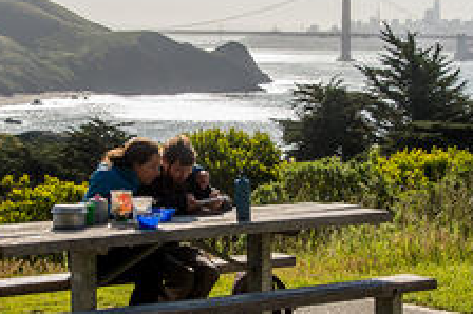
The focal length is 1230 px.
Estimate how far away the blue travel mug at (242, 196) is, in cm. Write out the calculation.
Endpoints: (242, 175), (243, 222)
Real size: about 22.6 cm
Size in pixels = sqrt((243 - 242)^2 + (222 - 175)^2) = 47 px
Depth = focal length * real size / size in pixels = 1230 * 22.6 / 47 = 591.4 cm
